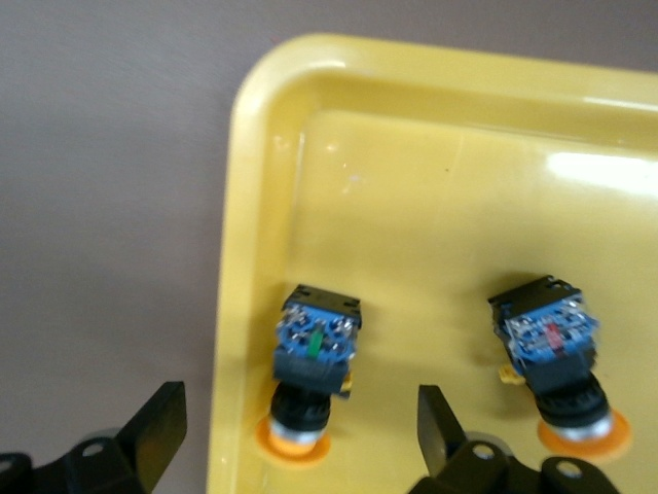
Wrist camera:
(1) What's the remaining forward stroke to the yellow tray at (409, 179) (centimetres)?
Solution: 3.3
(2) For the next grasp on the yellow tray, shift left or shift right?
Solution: right
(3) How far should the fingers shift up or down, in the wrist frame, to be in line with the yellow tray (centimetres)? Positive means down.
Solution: -8.9
